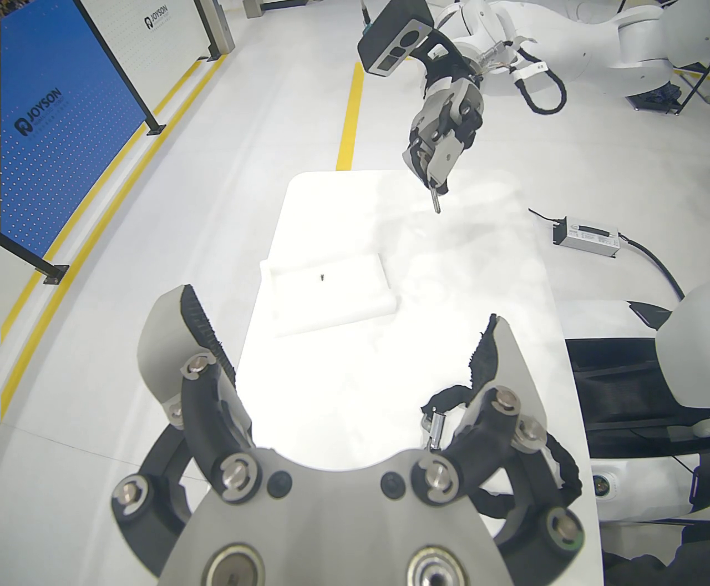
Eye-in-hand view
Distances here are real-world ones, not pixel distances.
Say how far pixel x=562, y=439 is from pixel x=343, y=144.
In the real scene, pixel x=562, y=439 and pixel x=343, y=144 are separated by 78 in, point to point.
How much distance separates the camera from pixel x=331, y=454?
Pixel x=331, y=454 has a depth from the camera of 17 in.
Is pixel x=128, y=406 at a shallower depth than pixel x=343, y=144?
yes
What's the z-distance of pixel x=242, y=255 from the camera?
Seen from the camera, pixel x=242, y=255 lies at a depth of 58 in.
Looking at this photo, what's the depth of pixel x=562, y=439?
The distance between the lens and pixel x=562, y=439 is 15 in.
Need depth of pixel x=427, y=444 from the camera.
In camera coordinates, pixel x=427, y=444 has a depth of 16 in.
